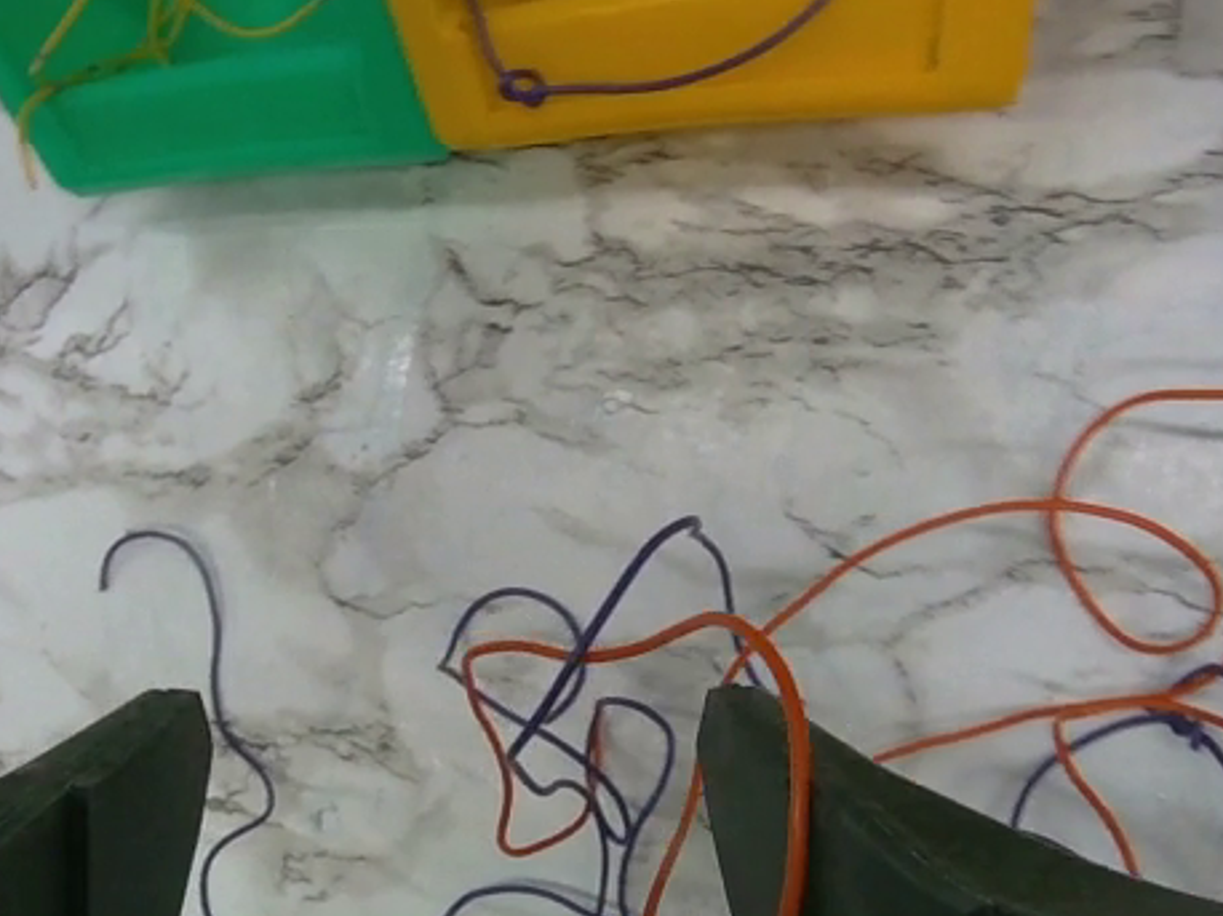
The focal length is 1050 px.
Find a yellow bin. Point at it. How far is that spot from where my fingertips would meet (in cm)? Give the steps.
Where the fingertips would meet: pixel (453, 716), depth ≈ 14.9 cm
Yellow bin: pixel (842, 22), depth ≈ 19.0 cm
Ahead = object depth − fingertip depth = 19.0 − 14.9 = 4.1 cm
Right of the fingertips ≈ 7.0 cm
Down from the fingertips ≈ -12.1 cm
Straight-line distance = √(ahead² + right² + down²) = √(4.1² + 7.0² + (-12.1)²) = 14.6 cm
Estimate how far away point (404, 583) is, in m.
0.283
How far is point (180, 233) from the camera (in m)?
0.309
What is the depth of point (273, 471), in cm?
29.9
